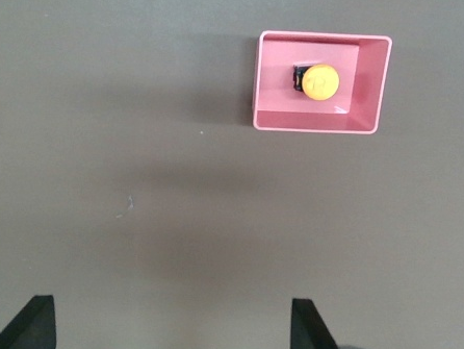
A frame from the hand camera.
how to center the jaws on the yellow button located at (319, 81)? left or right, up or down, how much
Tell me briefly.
Slide 0.138m right and 0.114m up.
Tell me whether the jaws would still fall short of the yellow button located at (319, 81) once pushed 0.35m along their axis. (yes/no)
no
